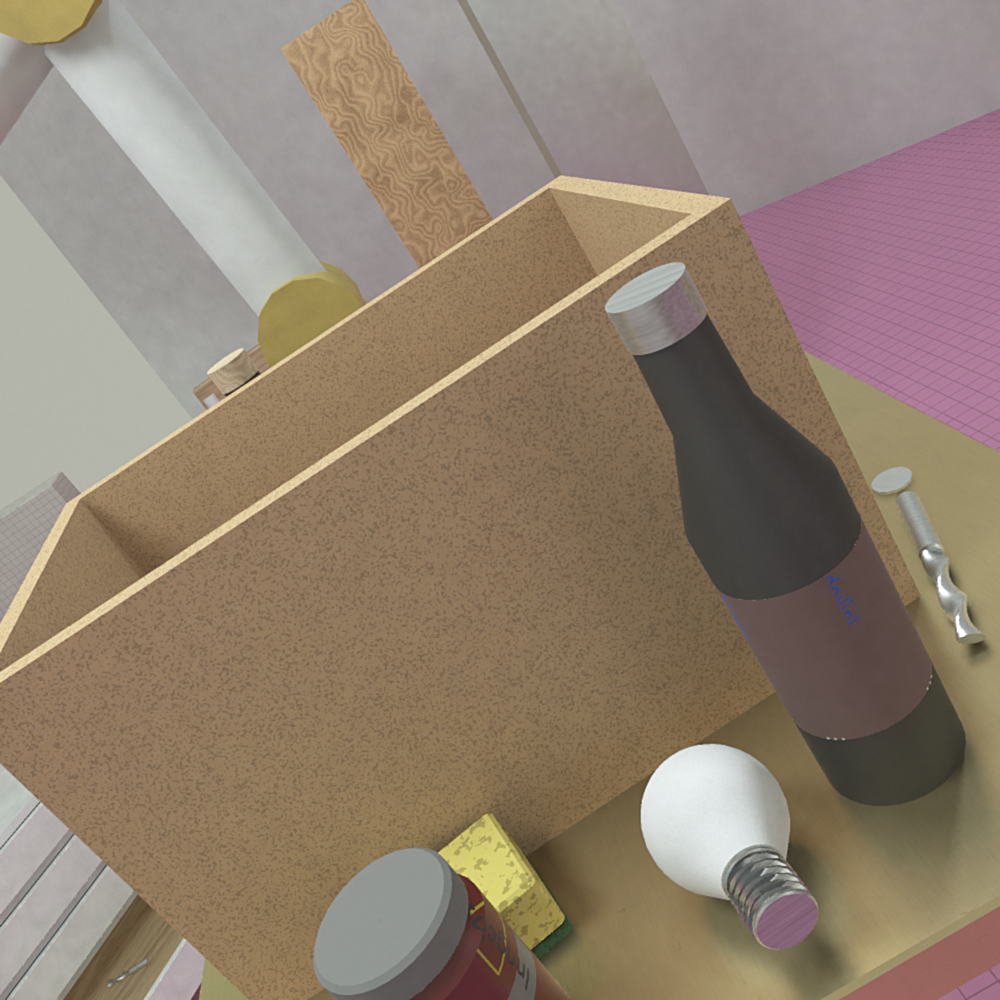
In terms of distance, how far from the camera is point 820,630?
370 millimetres

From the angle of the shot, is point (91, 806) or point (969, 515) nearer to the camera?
point (91, 806)

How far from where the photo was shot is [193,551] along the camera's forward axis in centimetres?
41.7

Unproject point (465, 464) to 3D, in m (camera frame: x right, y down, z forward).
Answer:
(-0.014, -0.015, 0.426)

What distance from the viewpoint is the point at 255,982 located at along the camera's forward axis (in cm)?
49.0

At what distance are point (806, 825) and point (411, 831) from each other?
18.0cm

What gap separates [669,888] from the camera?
1.432 ft

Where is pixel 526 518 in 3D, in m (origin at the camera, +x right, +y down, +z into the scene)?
(0.011, 0.008, 0.440)

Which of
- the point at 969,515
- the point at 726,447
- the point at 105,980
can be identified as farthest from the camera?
the point at 105,980

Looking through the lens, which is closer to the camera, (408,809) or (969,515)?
(408,809)

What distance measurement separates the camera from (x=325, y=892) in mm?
482

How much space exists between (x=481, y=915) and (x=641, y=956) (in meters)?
0.10

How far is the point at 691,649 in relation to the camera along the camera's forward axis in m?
0.48

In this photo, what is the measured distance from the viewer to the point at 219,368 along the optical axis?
2.259ft

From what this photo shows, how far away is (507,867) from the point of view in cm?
44.6

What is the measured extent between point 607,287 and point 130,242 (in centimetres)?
543.6

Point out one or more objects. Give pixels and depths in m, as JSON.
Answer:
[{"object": "bottle", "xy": [791, 558], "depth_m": 0.356}]

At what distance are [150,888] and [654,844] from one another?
23.0cm
